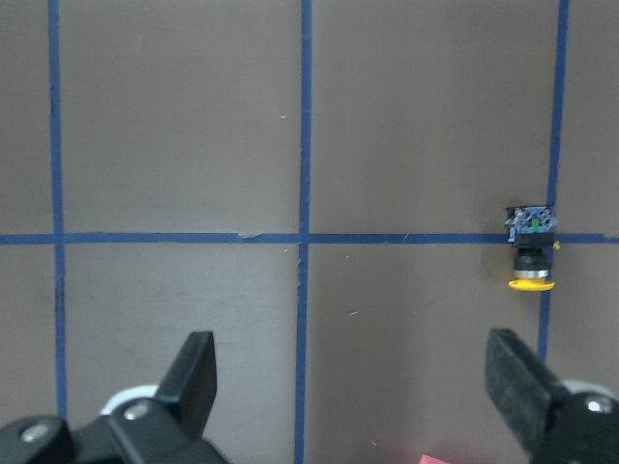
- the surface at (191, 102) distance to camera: 42.6 centimetres
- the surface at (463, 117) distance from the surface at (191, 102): 25.7 centimetres
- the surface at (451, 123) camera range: 42.9 centimetres
